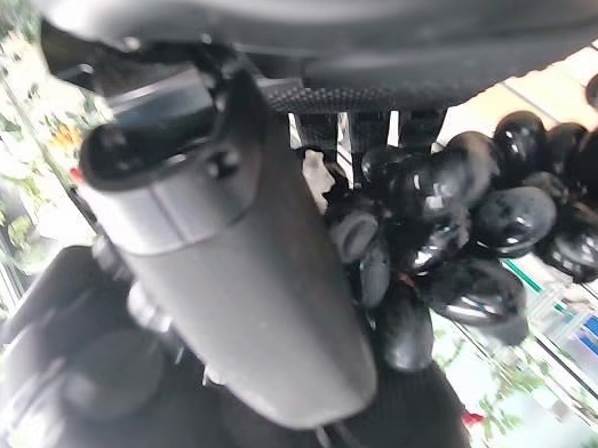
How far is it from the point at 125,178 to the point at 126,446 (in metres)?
0.08

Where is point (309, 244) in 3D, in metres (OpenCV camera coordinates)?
(0.002, 0.004, 0.074)

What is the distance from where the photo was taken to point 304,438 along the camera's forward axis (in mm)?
102

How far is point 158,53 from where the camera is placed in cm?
5.4

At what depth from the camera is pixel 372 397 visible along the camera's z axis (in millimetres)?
98

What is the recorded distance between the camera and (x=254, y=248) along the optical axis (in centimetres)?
6.3

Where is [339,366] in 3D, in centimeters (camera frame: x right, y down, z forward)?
(1.0, 3.5, 8.3)

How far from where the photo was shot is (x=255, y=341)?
0.243ft

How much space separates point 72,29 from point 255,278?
0.158 ft

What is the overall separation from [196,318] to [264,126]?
0.04m

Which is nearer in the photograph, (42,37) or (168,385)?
(42,37)

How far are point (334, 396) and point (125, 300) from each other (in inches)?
2.47

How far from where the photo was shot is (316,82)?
0.07 metres

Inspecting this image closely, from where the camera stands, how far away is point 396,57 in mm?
56

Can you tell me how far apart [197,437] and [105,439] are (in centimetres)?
2.2

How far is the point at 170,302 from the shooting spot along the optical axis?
0.07m

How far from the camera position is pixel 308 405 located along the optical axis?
86 mm

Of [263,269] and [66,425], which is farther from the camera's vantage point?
[66,425]

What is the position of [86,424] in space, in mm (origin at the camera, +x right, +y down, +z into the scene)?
(-54, 51, 92)

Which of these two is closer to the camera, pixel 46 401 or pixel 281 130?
pixel 281 130

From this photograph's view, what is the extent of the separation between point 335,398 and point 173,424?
4.5 centimetres
